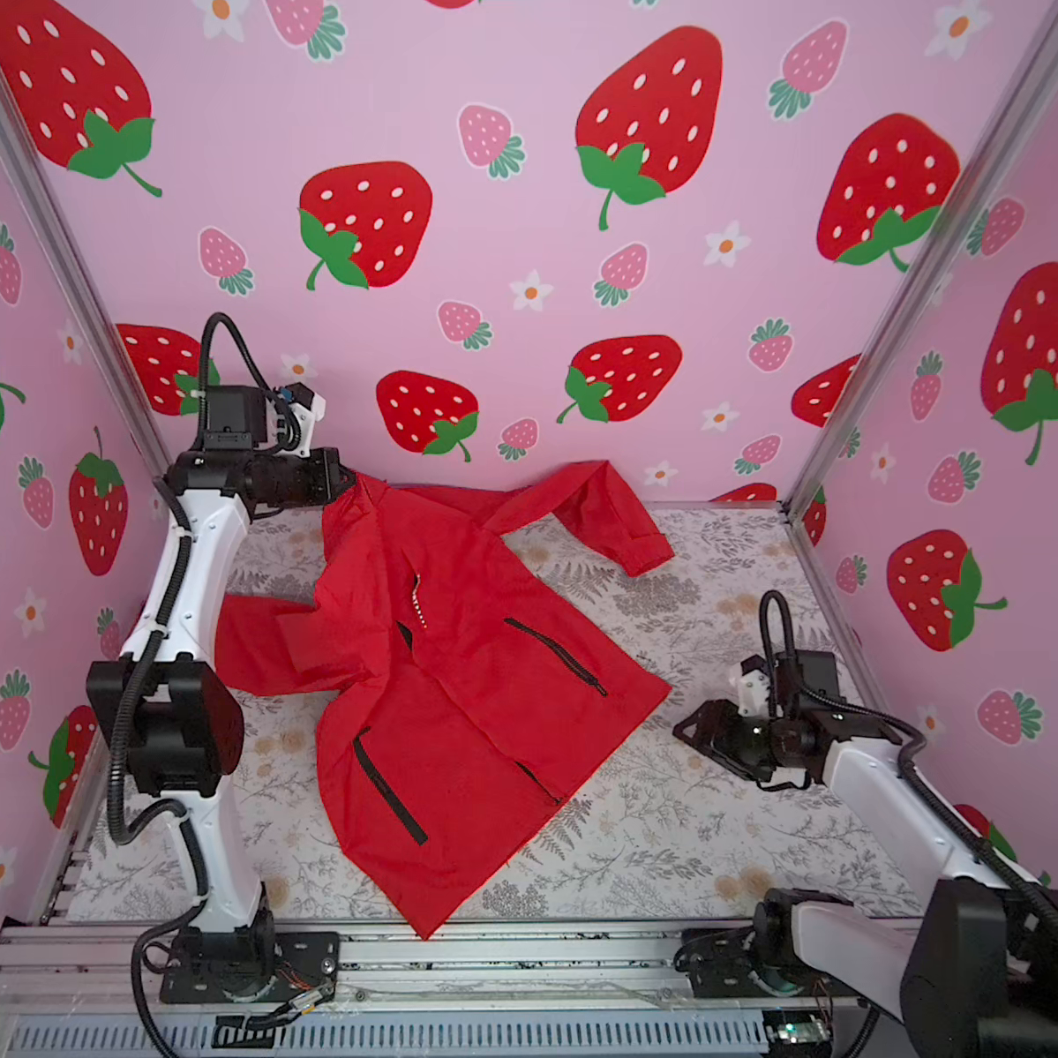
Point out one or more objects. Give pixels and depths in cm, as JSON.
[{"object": "aluminium front rail frame", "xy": [589, 989], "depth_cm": 74.0}]
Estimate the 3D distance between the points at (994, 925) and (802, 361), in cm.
88.1
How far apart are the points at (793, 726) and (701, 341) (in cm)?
63.9
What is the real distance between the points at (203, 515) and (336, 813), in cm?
45.2
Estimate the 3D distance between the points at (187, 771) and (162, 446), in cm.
77.0
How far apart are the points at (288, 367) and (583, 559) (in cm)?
60.0
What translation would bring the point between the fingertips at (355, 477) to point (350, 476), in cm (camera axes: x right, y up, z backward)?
-0.4, 0.0, 1.5
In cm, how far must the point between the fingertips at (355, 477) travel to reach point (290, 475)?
13.5
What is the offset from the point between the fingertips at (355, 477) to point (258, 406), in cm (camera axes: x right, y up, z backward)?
-8.0, 5.4, 16.6
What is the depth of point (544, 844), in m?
0.842
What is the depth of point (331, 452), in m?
0.765
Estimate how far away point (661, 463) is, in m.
1.205
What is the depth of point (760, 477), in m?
1.219
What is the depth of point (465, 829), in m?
0.846
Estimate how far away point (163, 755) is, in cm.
52.7
